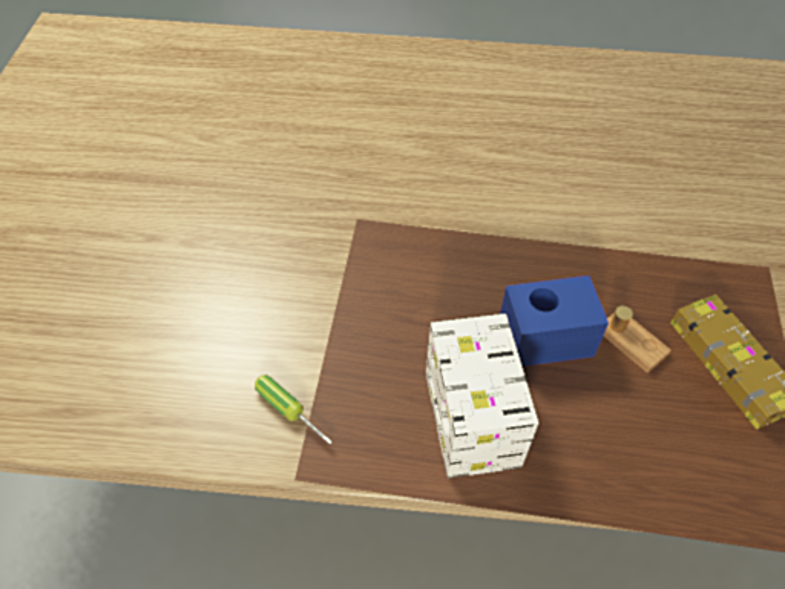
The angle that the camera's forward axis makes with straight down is 37°.
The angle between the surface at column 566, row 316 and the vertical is 90°.
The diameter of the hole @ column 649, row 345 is 18 mm.
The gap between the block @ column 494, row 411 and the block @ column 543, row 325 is 20 mm.
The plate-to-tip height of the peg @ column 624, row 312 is 26 mm.
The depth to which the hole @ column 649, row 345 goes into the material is 4 mm.
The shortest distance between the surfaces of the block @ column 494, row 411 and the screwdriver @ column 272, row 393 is 109 mm.
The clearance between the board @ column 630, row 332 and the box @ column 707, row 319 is 28 mm.
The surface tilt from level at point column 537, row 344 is 90°.
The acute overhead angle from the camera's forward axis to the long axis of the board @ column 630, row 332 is 40°.
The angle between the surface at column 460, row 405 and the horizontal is 0°.
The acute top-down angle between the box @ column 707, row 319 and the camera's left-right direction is 66°.
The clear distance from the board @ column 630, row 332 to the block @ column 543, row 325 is 14 mm.
